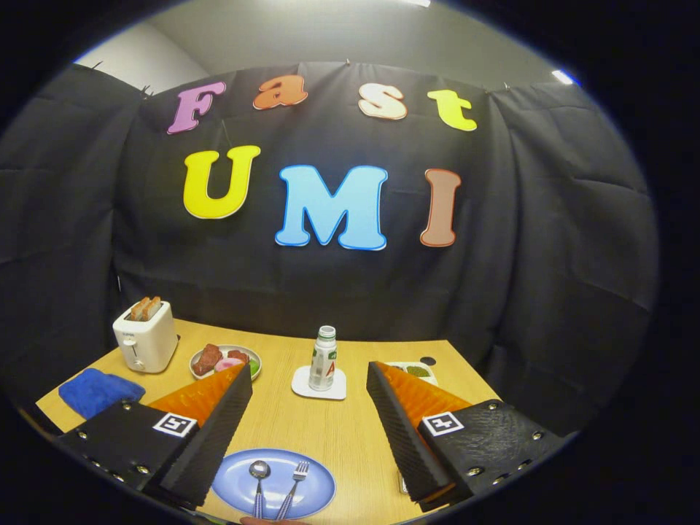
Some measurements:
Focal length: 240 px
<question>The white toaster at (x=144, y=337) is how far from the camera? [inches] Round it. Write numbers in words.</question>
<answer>fourteen inches</answer>
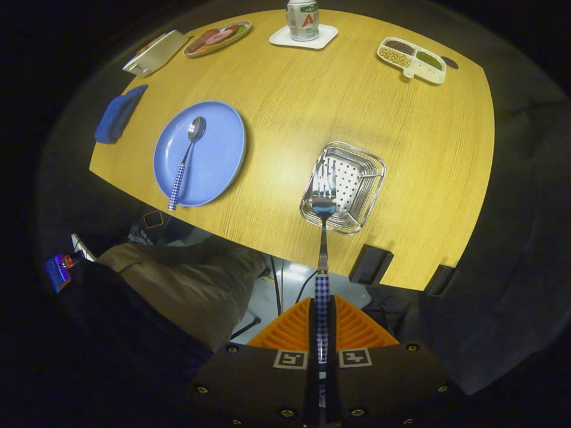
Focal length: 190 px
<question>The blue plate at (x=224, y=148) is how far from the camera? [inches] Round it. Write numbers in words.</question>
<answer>twelve inches</answer>
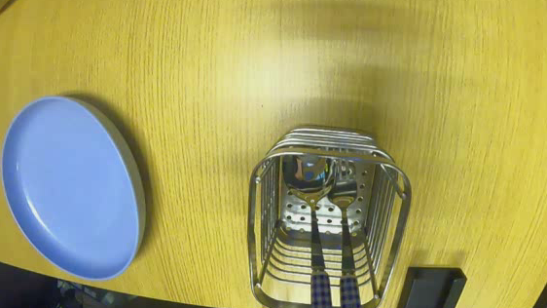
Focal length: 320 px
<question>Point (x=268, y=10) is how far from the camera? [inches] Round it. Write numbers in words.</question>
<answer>nine inches</answer>
